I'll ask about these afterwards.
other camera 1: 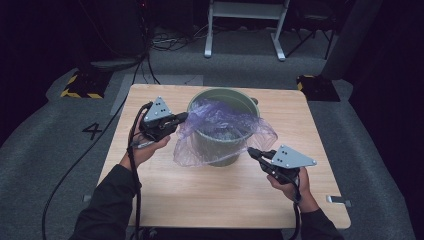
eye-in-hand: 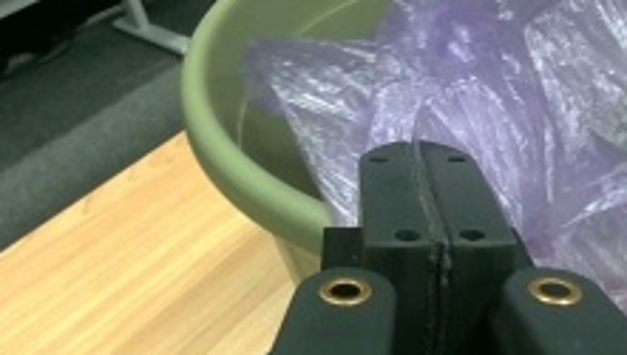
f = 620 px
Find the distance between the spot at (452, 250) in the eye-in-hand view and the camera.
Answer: 82 millimeters.
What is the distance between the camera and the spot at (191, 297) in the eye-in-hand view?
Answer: Somewhere near 385 millimeters.
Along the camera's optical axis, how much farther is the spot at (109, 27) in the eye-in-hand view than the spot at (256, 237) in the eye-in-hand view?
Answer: It's 1810 millimeters farther away.
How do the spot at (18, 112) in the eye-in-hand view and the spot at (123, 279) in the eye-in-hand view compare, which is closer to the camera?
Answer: The spot at (123, 279) in the eye-in-hand view is nearer.
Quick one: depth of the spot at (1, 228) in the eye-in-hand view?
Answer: The spot at (1, 228) in the eye-in-hand view sits about 1512 millimeters away.
